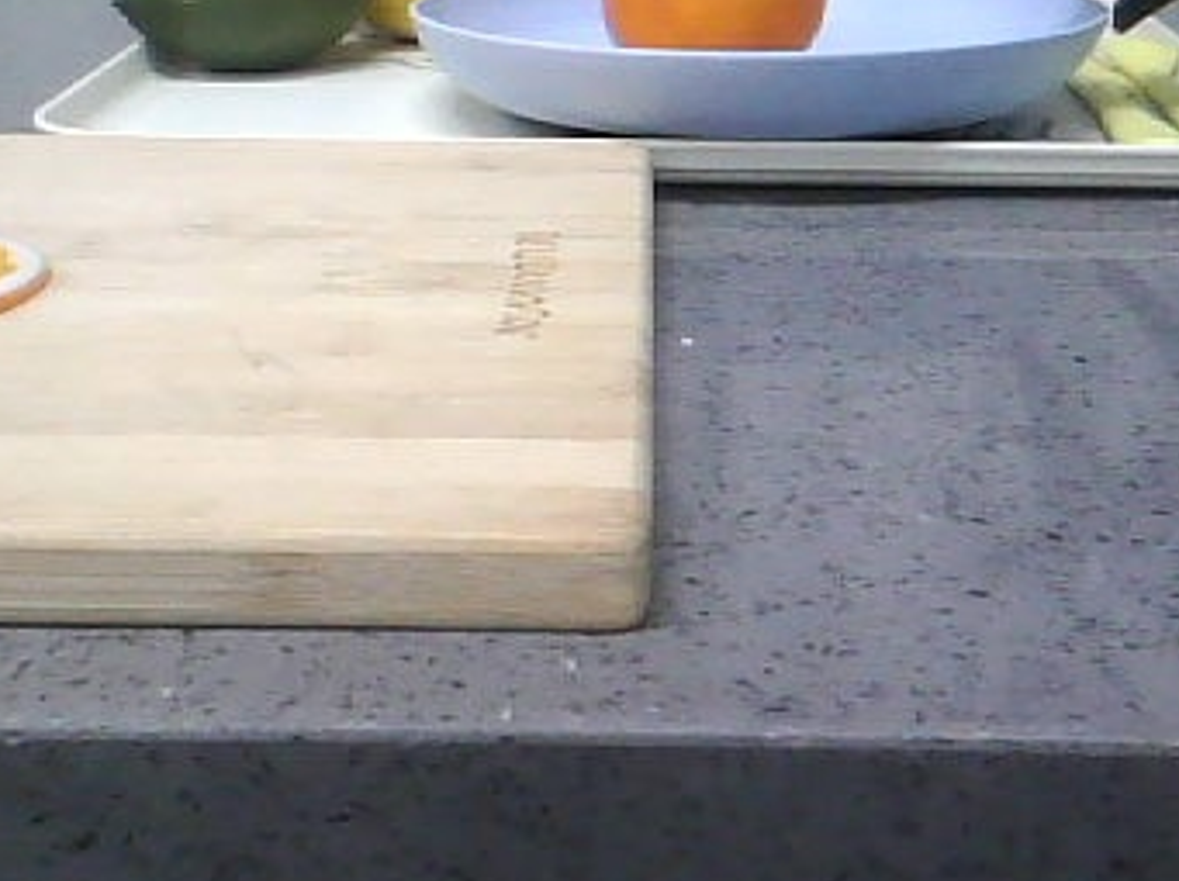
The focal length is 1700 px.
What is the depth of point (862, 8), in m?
0.645
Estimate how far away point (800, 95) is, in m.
0.456
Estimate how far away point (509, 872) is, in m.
0.252
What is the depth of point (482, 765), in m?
0.245
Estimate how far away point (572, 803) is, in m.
0.247
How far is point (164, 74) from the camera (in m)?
0.607
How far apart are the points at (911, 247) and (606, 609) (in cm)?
25.2
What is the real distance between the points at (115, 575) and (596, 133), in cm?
25.5
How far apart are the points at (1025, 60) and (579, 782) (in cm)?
30.5
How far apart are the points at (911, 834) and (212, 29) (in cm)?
43.7
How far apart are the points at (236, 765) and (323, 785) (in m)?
0.013
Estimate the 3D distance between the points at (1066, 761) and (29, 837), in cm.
15.1
